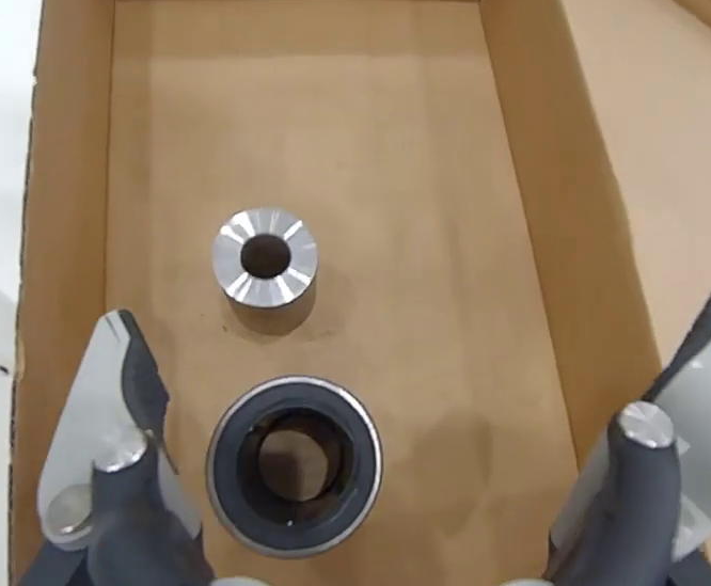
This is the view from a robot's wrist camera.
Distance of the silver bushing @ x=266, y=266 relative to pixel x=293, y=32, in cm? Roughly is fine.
~15cm
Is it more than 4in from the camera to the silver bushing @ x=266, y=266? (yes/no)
Yes.
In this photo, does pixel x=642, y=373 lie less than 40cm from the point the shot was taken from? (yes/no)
Yes.
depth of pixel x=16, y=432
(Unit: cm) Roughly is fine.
Estimated at 15cm.
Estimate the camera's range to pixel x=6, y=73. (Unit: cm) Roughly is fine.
I'd estimate 26cm.
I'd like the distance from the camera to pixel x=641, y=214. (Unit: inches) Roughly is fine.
Roughly 7in from the viewpoint.
